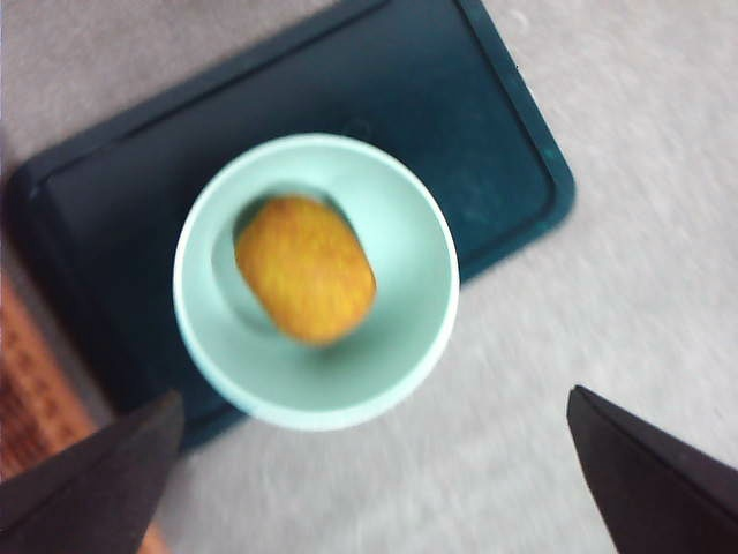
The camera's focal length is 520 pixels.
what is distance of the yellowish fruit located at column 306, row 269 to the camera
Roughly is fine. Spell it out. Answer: Two hundred thirty-seven millimetres
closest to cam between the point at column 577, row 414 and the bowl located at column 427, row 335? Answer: The point at column 577, row 414
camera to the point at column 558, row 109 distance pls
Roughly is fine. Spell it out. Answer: Three hundred five millimetres
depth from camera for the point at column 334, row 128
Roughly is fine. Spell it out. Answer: Two hundred eighty-six millimetres
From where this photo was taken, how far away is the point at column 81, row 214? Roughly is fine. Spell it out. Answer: Two hundred sixty-four millimetres
